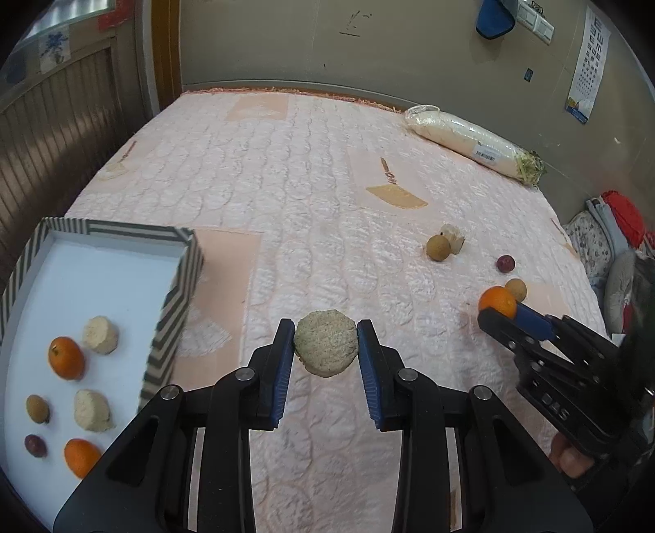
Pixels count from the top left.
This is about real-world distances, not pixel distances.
[request] How far are point (348, 218) and point (455, 297) from each other?
[reply] The distance is about 127 mm.
[request] If you stretched a string from point (523, 362) straight to point (363, 356), how long would it be?
[reply] ~108 mm
[request] Are the camera and point (523, 362) less than 50 mm apart? (yes/no)
[reply] No
[request] please estimate depth for point (455, 297)
[reply] About 207 mm from the camera.
[request] Tell me the distance from the viewpoint to point (430, 399).
[reply] I'd estimate 64 mm.
[request] what depth is point (427, 145) at
[reply] About 382 mm.
